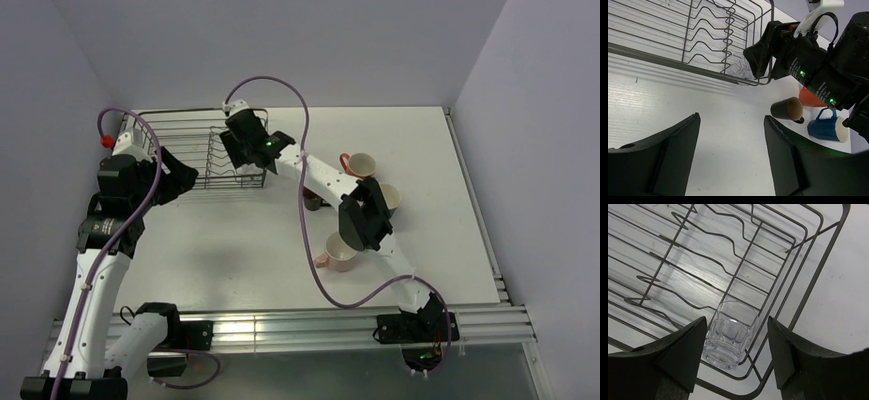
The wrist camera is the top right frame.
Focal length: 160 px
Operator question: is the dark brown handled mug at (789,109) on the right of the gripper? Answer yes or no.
yes

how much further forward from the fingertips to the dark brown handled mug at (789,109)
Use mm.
208 millimeters

